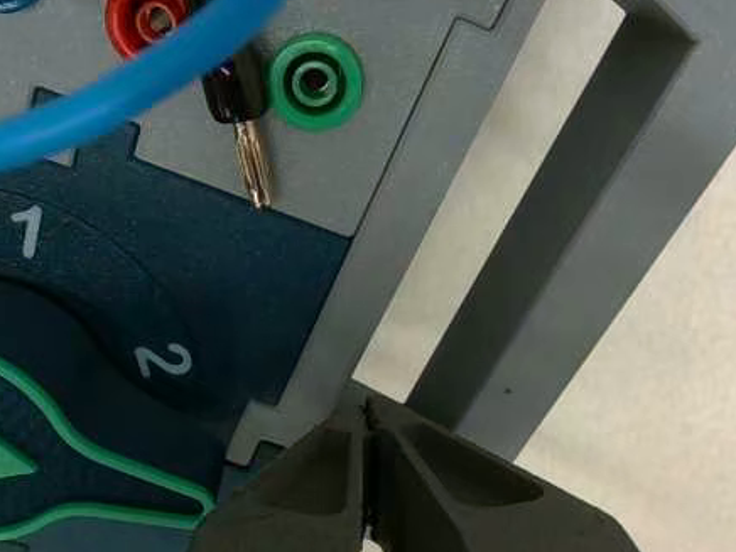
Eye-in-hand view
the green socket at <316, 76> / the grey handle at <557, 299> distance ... 59 mm
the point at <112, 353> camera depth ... 128 mm
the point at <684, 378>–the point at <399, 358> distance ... 95 mm
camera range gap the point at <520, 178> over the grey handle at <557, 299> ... 76 mm
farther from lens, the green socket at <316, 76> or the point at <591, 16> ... the point at <591, 16>
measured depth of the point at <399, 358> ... 238 mm
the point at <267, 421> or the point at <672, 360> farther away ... the point at <672, 360>
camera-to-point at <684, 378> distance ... 244 mm
